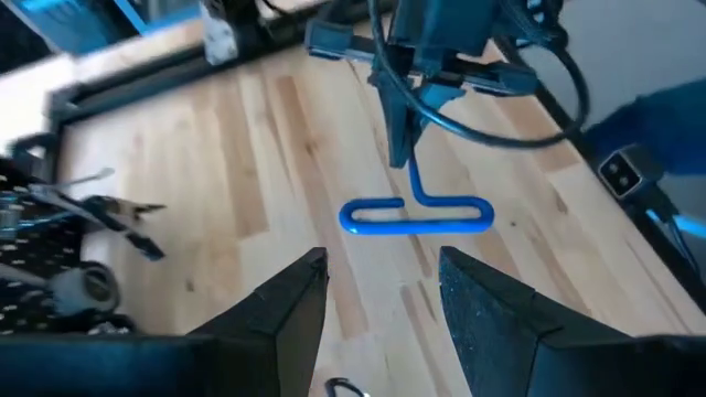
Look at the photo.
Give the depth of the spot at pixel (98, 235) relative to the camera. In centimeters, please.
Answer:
It's roughly 50.0cm from the lens.
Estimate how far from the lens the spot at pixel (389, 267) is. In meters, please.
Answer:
It's about 0.414m away.
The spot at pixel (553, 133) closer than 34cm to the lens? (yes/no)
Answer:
no
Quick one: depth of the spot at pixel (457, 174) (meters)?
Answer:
0.456m or so.
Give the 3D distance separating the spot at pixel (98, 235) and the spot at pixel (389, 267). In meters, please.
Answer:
roughly 0.413m
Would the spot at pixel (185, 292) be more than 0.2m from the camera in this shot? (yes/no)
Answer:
yes
